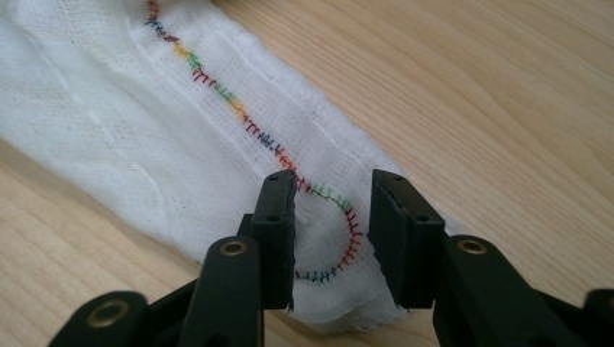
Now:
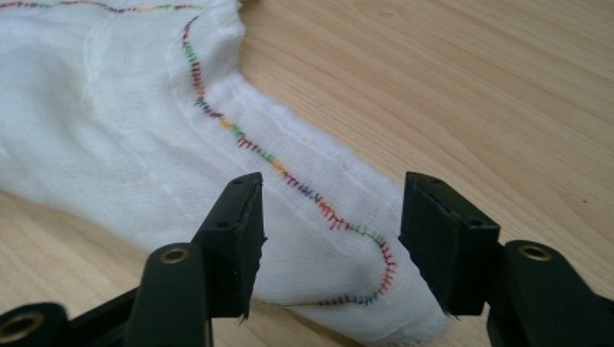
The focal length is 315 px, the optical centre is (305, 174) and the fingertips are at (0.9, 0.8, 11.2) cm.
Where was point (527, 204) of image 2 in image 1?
[559, 164]
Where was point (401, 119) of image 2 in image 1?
[417, 61]
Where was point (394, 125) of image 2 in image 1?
[408, 68]
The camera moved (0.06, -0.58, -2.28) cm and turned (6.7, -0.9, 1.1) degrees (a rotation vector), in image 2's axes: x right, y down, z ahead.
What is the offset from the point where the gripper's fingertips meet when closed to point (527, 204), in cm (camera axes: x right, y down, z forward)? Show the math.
Same point in image 1: (559, 164)
Lens distortion: small
With the camera's turn undone = (559, 164) rotated by (-6.7, 0.9, -1.1) degrees = (568, 196)
Shift in x = 568 - 527 = 41 px
Pixels from centre = 568 - 305 = 263 px
Depth = (focal length * move right - pixels from centre * move ahead) / shift = (315 * 0.06 - 263 * (-2.28)) / 41 = (18.9 - (-599.64)) / 41 = 618.54 / 41 = 15.1 cm
Right of the camera: about 10.8 cm
Down from the camera: about 1.5 cm
From the fingertips = (right, down, depth) - fingertips = (10.8, 1.5, 15.1) - (0.9, 0.8, 11.2) = (9.9, 0.7, 3.9) cm
Is that point where the fingertips would close? no
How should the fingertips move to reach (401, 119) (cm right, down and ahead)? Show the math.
Same point in image 1: (417, 61)
Lens distortion: small
With the camera's turn undone = (417, 61) rotated by (-6.7, 0.9, -1.1) degrees = (417, 98)
Shift in y = 98 - 119 = -21 px
Pixels from centre = 98 - 174 = -76 px
Depth = (focal length * move down - pixels from centre * move ahead) / shift = (315 * (-0.58) - (-76) * (-2.28)) / (-21) = (-182.7 - 173.28) / (-21) = -355.98 / (-21) = 17.0 cm
Right of the camera = (x - centre x) * depth / focal length = (401 - 305) * 17.0 / 315 = 5.2 cm
Down from the camera = (y - centre y) * depth / focal length = (119 - 174) * 17.0 / 315 = -3.0 cm
From the fingertips = (right, down, depth) - fingertips = (5.2, -3.0, 17.0) - (0.9, 0.8, 11.2) = (4.3, -3.8, 5.8) cm
Is that point where the fingertips would close? no
